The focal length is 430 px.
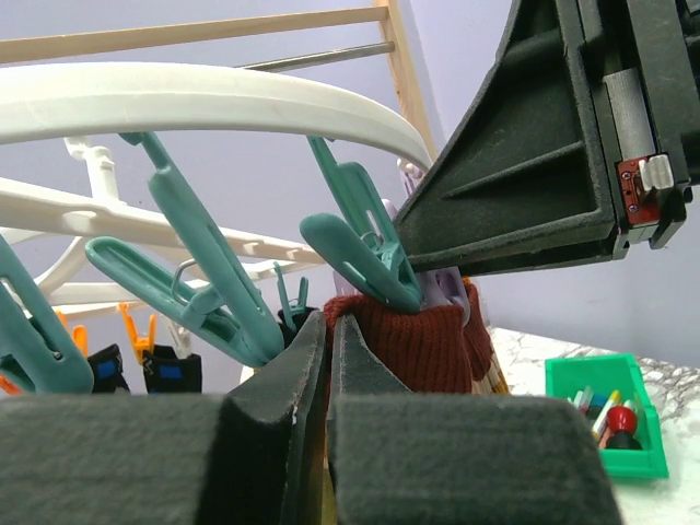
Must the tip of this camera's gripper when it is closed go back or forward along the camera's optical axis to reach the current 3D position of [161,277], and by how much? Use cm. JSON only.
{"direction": "back", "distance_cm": 2.5}

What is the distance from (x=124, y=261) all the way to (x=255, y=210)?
61.1 centimetres

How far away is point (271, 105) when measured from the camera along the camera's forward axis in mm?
106

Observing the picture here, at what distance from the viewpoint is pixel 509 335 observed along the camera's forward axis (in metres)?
0.941

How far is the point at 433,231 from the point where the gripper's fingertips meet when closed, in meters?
0.049

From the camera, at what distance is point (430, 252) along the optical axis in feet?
0.510

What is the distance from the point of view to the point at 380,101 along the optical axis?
832mm

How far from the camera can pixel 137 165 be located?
61.2cm

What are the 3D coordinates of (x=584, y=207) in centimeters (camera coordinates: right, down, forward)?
(6.9, -1.8, 12.6)

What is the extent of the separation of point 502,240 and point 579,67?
2.18 inches

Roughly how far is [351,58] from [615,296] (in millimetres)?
654

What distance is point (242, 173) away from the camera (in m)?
0.700

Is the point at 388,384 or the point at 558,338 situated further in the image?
the point at 558,338

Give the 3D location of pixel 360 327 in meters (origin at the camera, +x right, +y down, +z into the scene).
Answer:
(0.002, 0.020, 0.144)

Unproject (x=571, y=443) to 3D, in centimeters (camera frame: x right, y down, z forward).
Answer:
(1.6, 1.3, 3.1)

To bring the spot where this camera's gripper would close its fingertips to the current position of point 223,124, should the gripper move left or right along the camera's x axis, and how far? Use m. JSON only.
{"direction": "left", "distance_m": 0.024}

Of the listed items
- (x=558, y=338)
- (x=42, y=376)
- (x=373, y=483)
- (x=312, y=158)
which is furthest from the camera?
(x=558, y=338)

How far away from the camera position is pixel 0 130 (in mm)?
83

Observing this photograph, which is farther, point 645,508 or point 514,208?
point 645,508

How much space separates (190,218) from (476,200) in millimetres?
93

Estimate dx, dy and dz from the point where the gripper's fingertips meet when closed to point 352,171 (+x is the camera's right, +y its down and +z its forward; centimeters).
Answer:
(0.6, -5.3, 0.0)

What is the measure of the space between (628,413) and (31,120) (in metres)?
0.684

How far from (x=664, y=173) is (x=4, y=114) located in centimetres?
15.3

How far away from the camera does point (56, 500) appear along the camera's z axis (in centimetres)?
2.8

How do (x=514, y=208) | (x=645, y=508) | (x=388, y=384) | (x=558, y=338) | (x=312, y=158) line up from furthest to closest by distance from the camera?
(x=558, y=338)
(x=312, y=158)
(x=645, y=508)
(x=514, y=208)
(x=388, y=384)

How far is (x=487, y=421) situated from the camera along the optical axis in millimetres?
32

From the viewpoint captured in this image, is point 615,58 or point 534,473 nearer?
point 534,473
